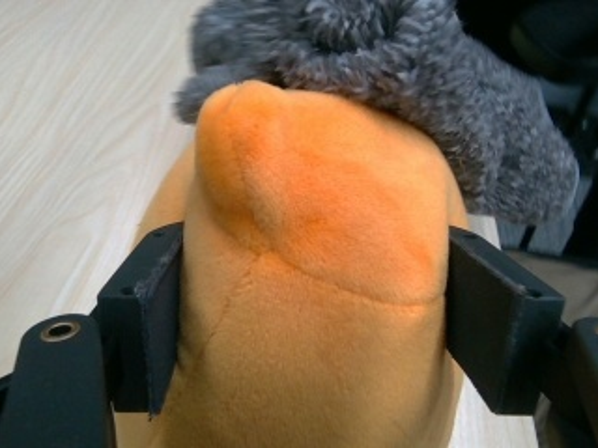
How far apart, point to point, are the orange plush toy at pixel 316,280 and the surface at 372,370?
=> about 0.8 inches
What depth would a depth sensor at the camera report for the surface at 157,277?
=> about 2.9 inches
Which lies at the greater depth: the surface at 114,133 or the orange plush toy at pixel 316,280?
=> the surface at 114,133
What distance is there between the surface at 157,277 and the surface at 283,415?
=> about 1.4 inches
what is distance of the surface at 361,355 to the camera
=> about 3.0 inches
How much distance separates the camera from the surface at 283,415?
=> about 3.0 inches
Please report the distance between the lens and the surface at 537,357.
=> about 2.8 inches
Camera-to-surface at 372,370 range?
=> about 3.0 inches
